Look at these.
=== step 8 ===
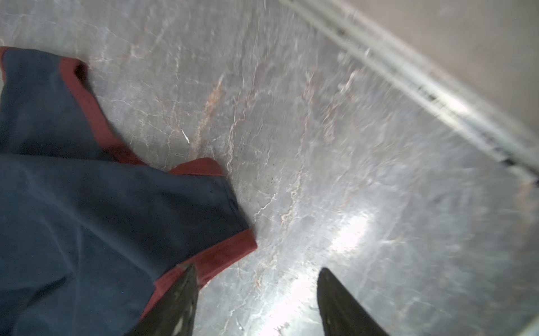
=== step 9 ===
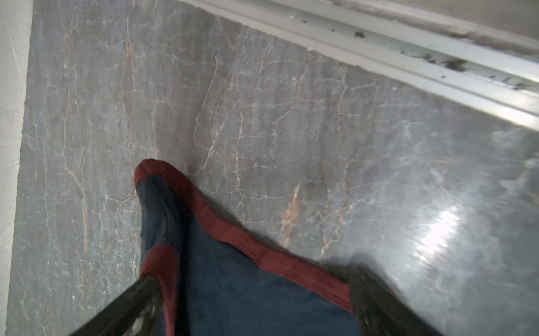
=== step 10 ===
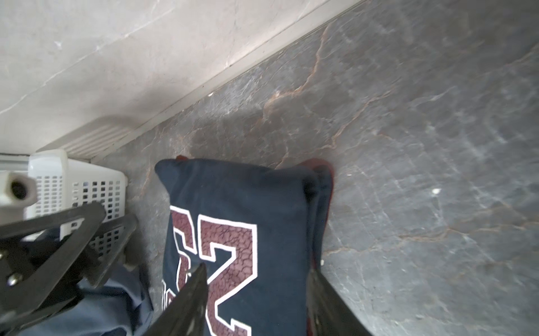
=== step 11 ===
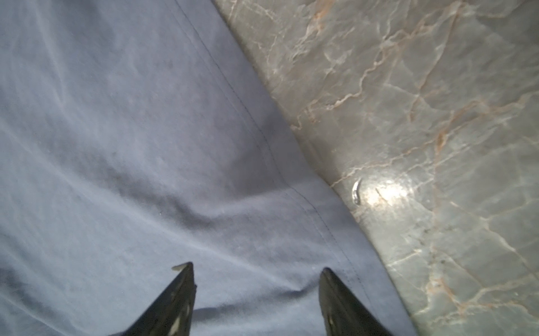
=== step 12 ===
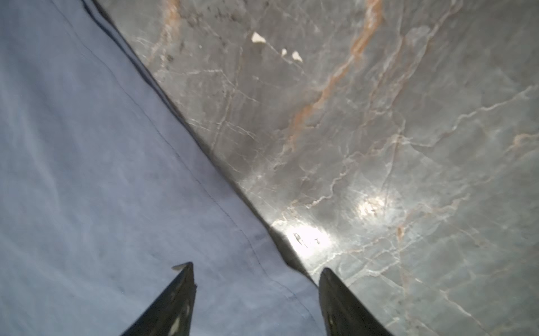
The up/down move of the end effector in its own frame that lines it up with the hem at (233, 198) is 10 millimetres up.
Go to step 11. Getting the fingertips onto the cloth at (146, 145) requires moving 82 millimetres left, 38 millimetres up and 73 millimetres forward.
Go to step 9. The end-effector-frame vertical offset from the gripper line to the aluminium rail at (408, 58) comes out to 92 millimetres up.
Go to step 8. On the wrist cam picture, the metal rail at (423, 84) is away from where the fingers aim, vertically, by 75 millimetres up.
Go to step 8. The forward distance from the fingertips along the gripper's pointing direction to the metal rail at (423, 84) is 115 millimetres.
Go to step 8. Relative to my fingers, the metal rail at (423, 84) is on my right.
